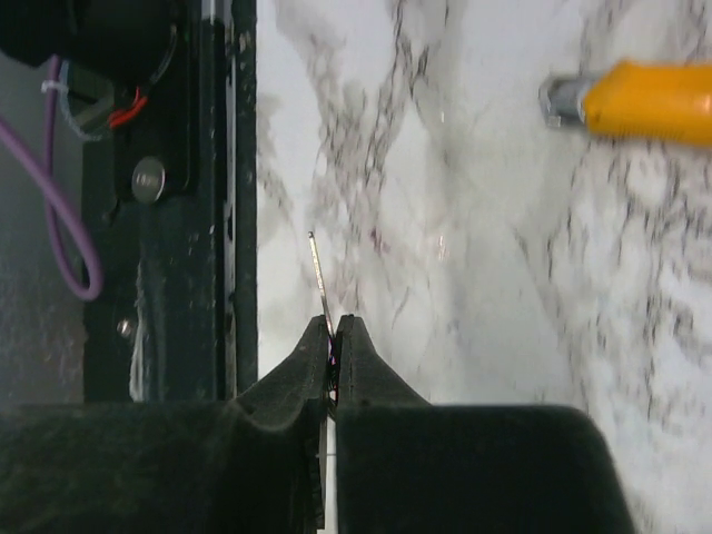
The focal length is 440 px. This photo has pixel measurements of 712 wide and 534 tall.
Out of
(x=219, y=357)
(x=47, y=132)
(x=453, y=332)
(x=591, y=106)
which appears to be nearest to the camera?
(x=591, y=106)

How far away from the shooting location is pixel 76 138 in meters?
0.323

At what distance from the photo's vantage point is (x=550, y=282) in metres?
0.185

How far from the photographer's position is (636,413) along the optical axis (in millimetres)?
171

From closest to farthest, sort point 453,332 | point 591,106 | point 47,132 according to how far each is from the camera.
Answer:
point 591,106, point 453,332, point 47,132

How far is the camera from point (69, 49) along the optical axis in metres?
0.235

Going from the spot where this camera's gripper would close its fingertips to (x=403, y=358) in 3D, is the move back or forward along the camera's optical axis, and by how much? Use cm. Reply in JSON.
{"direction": "forward", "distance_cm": 6.4}

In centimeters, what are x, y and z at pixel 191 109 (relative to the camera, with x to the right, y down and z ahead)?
(-10.4, -10.0, 26.9)

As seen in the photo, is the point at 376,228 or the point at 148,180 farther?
the point at 148,180

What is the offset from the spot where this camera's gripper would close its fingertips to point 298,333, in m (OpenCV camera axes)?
(-0.027, 0.015, 0.090)

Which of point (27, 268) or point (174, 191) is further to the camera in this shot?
point (27, 268)

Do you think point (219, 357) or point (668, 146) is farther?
point (219, 357)

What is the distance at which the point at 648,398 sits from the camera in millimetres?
169

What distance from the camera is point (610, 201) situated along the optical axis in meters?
0.176

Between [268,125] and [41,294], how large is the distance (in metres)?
0.240

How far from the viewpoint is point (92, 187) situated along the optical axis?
0.313 m

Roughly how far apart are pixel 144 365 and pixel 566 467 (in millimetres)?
304

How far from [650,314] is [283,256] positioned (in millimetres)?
176

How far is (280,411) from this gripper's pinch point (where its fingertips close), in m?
0.076

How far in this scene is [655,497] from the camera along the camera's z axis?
0.549 ft

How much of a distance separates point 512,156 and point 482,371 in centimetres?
9.7

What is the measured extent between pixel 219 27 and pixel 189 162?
3.49 inches

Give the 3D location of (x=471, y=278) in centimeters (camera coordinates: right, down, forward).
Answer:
(5.1, 0.4, 20.0)

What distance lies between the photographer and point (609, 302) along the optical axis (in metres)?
0.176

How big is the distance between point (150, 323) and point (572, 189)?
259 millimetres

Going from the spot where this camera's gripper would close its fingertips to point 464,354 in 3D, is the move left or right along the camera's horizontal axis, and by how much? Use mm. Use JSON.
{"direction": "right", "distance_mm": 54}

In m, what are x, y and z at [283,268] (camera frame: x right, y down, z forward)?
(-0.043, -0.001, 0.244)
